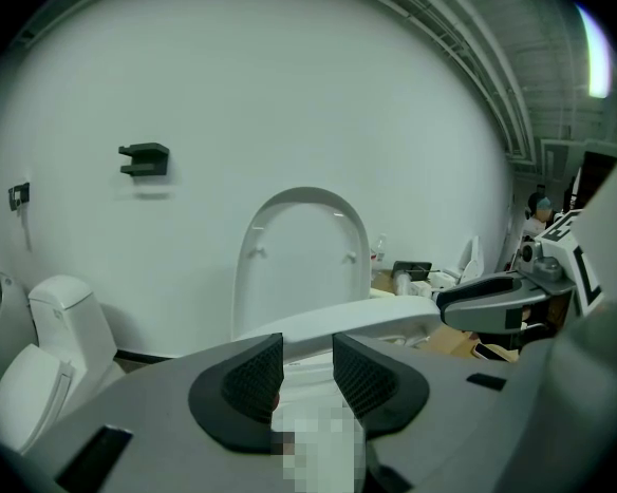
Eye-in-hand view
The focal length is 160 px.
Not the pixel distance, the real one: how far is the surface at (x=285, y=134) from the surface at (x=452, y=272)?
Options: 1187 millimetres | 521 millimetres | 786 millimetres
1187 millimetres

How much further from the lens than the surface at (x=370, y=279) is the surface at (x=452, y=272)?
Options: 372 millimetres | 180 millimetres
372 millimetres

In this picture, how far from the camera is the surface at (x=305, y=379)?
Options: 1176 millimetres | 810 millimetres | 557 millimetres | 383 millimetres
383 millimetres

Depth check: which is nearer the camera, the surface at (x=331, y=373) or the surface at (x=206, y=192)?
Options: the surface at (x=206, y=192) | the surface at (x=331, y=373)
the surface at (x=331, y=373)

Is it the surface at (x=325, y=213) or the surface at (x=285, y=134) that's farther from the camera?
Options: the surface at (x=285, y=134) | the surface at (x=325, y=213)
the surface at (x=285, y=134)

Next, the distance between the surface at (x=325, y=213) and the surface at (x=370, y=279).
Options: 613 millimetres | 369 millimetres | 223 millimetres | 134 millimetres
223 millimetres

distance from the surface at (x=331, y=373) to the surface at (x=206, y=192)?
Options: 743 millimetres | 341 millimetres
743 millimetres

